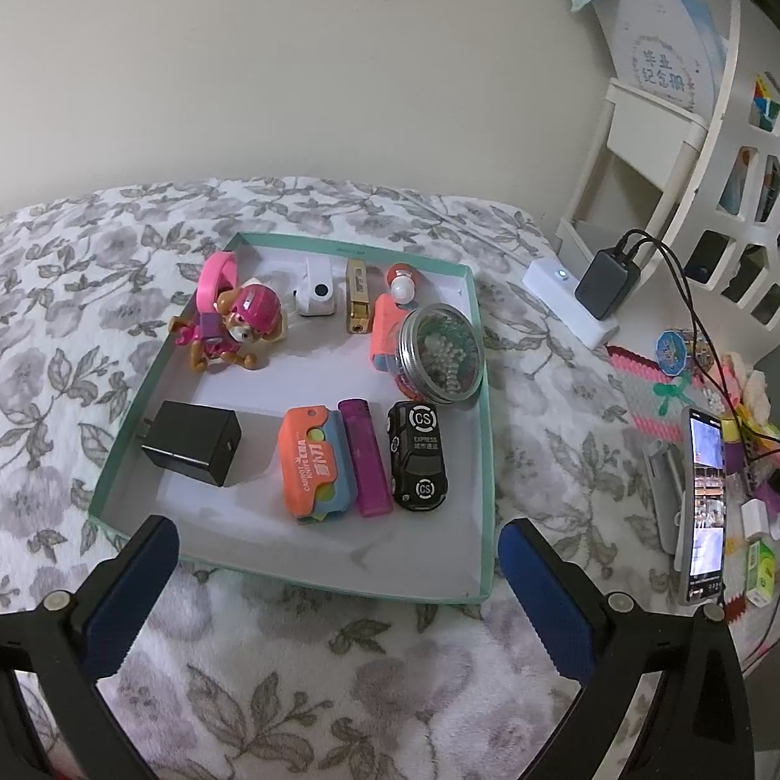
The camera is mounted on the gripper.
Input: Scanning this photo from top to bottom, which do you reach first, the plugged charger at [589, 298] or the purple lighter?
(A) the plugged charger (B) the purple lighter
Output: A
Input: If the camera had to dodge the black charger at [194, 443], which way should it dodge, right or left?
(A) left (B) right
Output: B
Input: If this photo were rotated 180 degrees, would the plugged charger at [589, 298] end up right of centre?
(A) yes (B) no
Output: B
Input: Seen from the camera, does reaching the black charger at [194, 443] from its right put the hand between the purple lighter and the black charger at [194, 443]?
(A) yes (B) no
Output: A
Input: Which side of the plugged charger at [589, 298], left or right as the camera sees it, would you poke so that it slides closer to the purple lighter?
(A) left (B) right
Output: B
